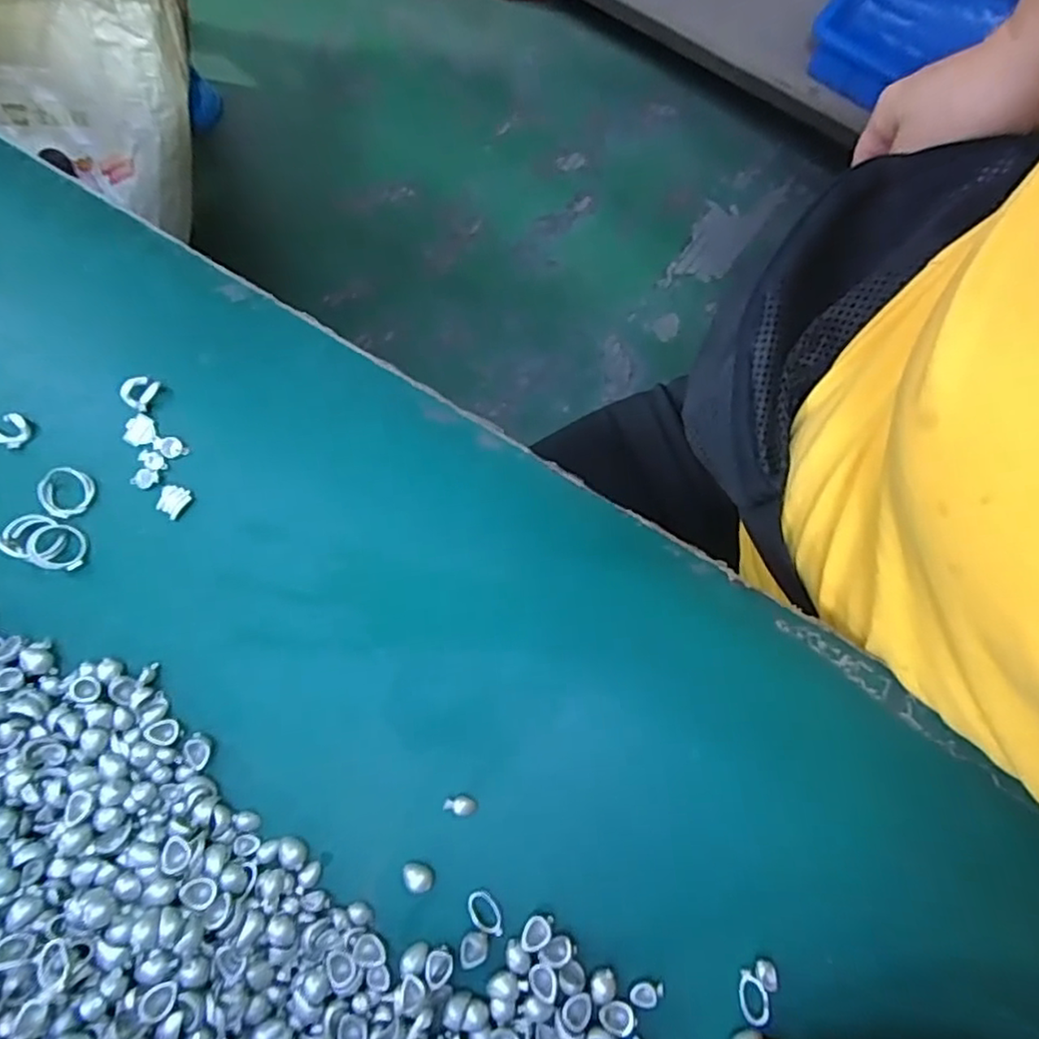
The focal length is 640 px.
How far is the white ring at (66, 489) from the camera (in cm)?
28.0
